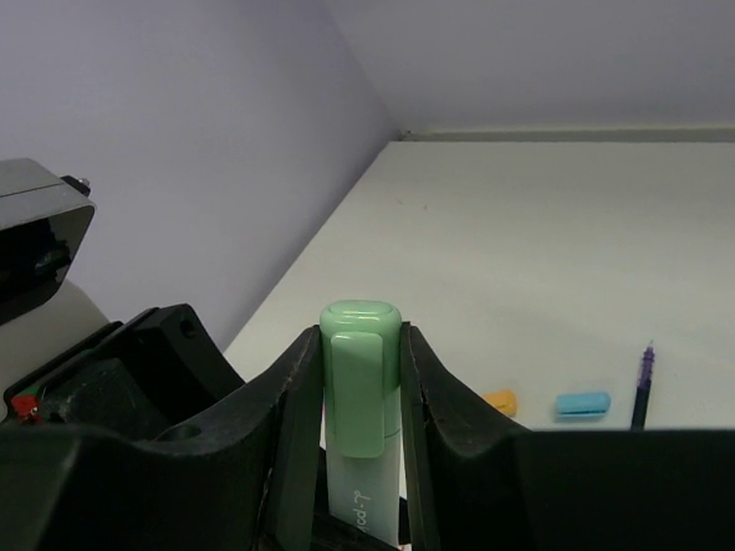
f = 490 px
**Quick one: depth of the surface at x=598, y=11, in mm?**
~522 millimetres

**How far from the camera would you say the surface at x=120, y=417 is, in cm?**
~13.6 centimetres

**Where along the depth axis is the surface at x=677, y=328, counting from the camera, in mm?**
~399 millimetres

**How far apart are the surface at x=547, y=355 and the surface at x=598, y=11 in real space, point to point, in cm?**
~37.7 centimetres

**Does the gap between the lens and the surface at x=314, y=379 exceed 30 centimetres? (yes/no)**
No

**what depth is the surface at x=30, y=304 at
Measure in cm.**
~15.0 centimetres

